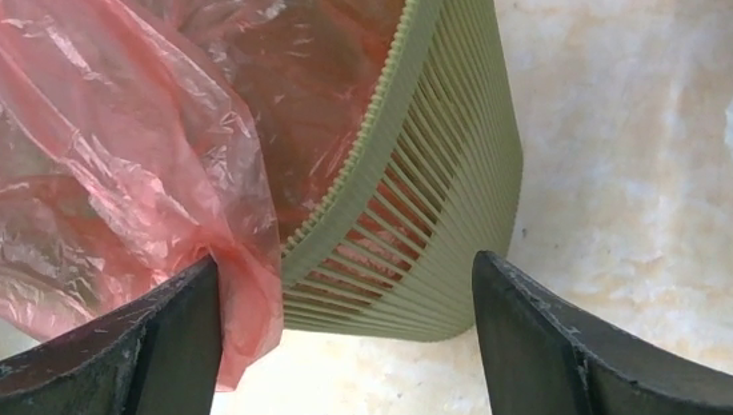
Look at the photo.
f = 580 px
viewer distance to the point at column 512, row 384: 11 cm
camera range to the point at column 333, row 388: 46 cm
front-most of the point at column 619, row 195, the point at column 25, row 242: the point at column 25, row 242
